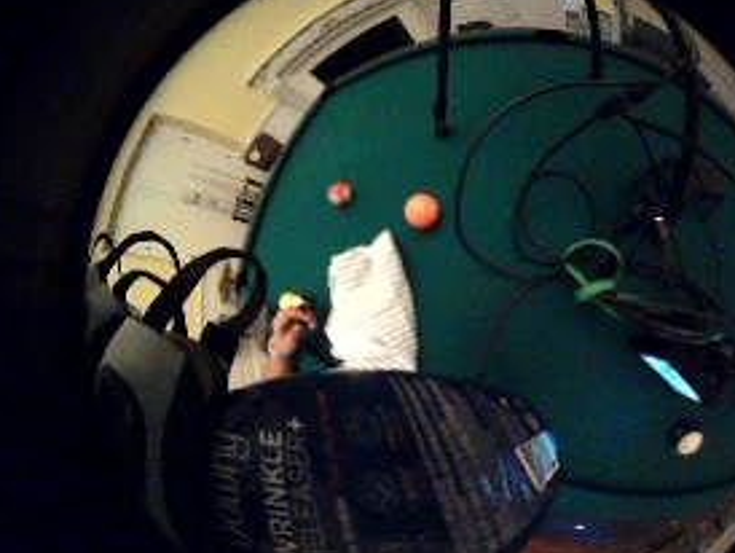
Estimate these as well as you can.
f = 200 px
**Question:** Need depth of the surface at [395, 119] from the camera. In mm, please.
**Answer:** The camera is separated from the surface at [395, 119] by 464 mm.

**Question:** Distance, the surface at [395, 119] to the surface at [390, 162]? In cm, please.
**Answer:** Going straight from the surface at [395, 119] to the surface at [390, 162] covers 15.7 cm.

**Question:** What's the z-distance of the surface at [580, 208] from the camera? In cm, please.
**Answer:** Seen from the camera, the surface at [580, 208] lies at a depth of 17.3 cm.

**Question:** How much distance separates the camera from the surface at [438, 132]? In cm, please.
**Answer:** The camera is separated from the surface at [438, 132] by 35.0 cm.

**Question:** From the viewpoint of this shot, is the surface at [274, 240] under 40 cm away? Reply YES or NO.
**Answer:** NO.

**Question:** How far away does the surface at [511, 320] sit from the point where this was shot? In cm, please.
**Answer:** The surface at [511, 320] sits 23.6 cm from the camera.

